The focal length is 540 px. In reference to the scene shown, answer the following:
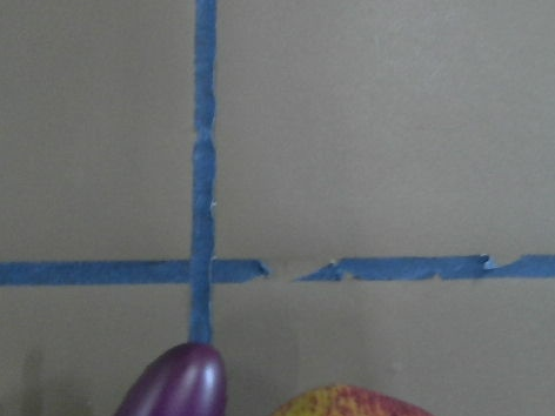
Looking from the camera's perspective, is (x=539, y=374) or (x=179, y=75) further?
(x=179, y=75)

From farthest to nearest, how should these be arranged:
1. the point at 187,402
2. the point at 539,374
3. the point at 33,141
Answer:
the point at 33,141 > the point at 539,374 > the point at 187,402

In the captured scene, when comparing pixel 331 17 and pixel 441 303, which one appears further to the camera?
pixel 331 17

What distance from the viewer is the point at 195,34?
25.7cm

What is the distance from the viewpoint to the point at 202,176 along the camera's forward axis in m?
0.242

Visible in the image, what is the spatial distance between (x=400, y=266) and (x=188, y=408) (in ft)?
0.341

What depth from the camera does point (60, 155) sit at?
244 millimetres

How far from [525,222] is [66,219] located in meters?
0.200

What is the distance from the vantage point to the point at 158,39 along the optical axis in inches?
10.11

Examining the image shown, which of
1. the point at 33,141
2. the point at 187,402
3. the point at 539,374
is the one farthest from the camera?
the point at 33,141

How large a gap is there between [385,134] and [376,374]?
105mm

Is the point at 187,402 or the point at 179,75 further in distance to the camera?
the point at 179,75

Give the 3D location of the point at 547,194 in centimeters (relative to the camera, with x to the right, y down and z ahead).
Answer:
(12.1, -0.6, 23.9)

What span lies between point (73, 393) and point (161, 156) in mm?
104

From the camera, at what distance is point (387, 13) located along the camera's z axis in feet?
0.852

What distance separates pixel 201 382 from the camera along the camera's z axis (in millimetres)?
195

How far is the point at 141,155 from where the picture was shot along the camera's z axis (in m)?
0.244

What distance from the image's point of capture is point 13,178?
0.242m

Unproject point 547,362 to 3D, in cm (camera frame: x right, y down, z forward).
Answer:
(11.3, 6.5, 22.3)

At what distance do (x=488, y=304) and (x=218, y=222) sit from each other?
12.1 centimetres

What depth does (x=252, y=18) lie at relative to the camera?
10.21 inches

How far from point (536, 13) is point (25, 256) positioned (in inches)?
10.27

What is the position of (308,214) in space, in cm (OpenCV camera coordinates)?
(1.4, 0.3, 23.8)
